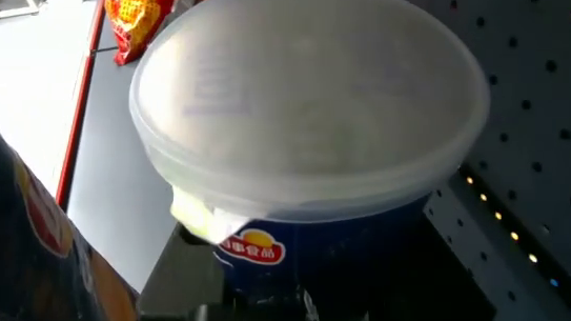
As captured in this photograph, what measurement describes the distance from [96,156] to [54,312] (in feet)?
0.738

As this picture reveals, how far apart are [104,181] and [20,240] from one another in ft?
0.685

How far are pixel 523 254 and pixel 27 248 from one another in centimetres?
25.6

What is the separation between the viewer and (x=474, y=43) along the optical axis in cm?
22.2

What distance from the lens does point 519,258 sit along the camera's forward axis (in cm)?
22.4

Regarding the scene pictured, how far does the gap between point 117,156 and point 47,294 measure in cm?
21.9

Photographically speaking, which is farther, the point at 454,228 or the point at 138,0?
the point at 138,0

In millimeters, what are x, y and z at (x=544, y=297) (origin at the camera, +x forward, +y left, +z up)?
(214, -152, -80)

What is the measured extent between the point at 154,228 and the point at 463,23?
0.255 metres

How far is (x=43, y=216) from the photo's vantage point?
0.101 metres

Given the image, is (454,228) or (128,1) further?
(128,1)

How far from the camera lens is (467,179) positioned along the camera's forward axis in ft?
0.836

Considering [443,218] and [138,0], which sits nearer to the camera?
[443,218]

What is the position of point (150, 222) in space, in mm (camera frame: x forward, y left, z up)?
(256, 102, -47)

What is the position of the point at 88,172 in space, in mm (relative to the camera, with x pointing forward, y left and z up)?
(286, 168, -10)

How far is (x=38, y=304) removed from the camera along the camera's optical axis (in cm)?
9.4

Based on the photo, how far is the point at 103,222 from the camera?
0.837ft

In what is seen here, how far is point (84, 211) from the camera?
0.261m

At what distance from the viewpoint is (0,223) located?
79 mm

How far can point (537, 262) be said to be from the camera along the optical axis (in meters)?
0.216

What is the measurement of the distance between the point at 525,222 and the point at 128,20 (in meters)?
0.438
